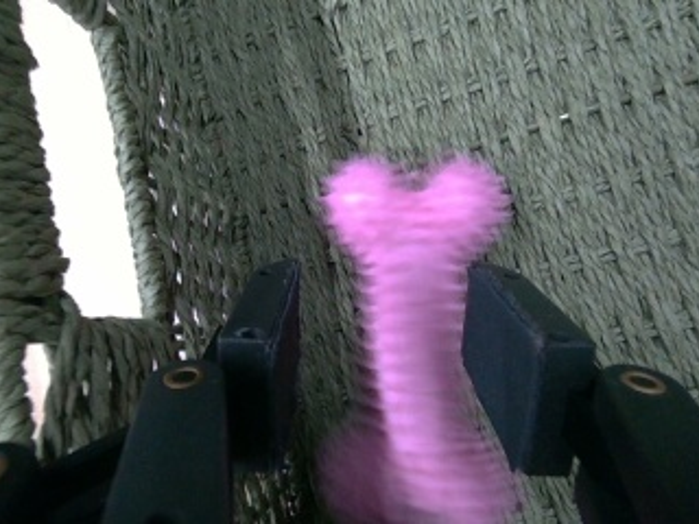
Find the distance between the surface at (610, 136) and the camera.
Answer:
16.5 cm
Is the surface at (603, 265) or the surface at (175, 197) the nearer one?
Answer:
the surface at (175, 197)
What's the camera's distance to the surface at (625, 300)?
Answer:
16.1 cm
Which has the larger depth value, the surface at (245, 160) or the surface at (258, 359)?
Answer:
the surface at (245, 160)
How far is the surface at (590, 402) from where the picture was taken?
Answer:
6.7 cm
